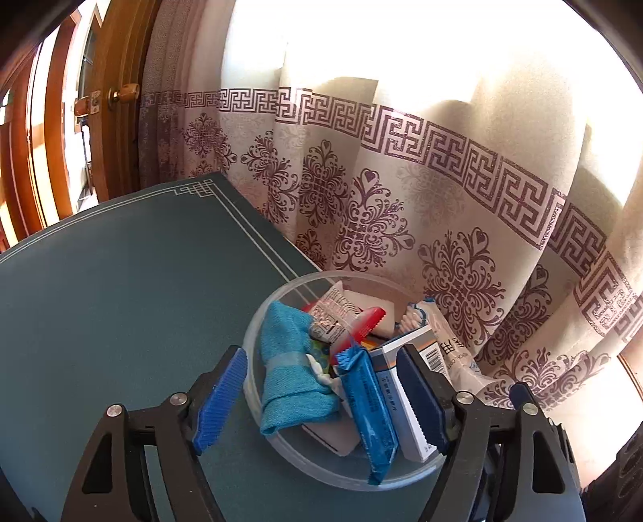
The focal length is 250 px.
(1) Judging from the image, how far is the cream curtain at (402, 169) from pixel (230, 164)? (in millimeters)
Solution: 355 mm
(2) Let me know the depth of the cream curtain at (402, 169). (in millimeters)
Solution: 228 mm
(3) Say whether the folded blue cloth at (289, 374) is located less than 80 mm from the camera that shot this. (yes/no)
Solution: No
(4) What's the z-distance of the blue foil packet at (370, 410) from the camera? (in millimeters)
Solution: 135 mm
(5) What's the straight distance from the dark green table at (121, 281) over to pixel (459, 396)? (in millimeters)
Solution: 339 mm
(6) how far apart the folded blue cloth at (289, 374) and the red-edged sachet at (342, 317)
(in millimeters)
Solution: 76 mm
(7) What's the z-distance of the red-edged sachet at (342, 317) from the camera? (in millimeters)
Solution: 214 mm
